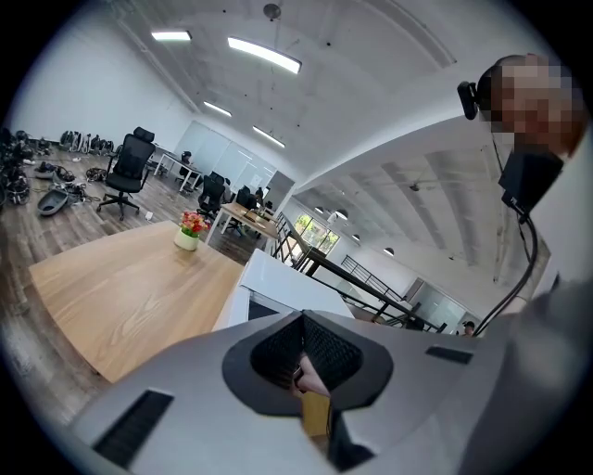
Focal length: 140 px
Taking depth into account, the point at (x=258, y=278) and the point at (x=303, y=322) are 27cm apart.
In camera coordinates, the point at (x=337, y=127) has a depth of 260cm.
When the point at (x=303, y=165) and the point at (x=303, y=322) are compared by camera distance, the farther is the point at (x=303, y=165).
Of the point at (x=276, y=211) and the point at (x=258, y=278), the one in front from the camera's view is the point at (x=258, y=278).
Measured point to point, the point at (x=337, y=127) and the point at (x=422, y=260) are 566cm apart.
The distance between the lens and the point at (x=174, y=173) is 340cm.
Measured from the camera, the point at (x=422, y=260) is 456cm away.
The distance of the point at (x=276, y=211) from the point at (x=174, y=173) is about 379cm.
